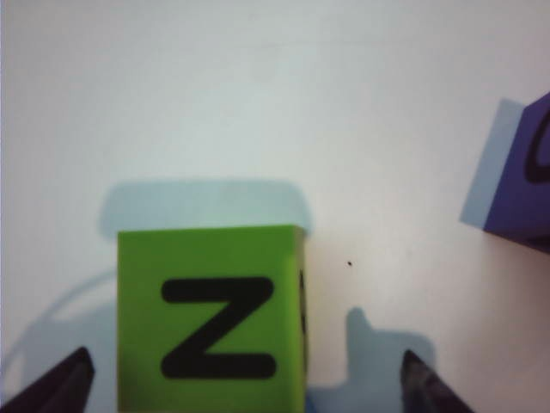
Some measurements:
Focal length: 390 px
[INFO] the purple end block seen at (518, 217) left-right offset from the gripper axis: 85 mm to the right
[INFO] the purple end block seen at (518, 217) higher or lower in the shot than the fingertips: higher
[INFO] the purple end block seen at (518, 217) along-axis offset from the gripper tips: 45 mm
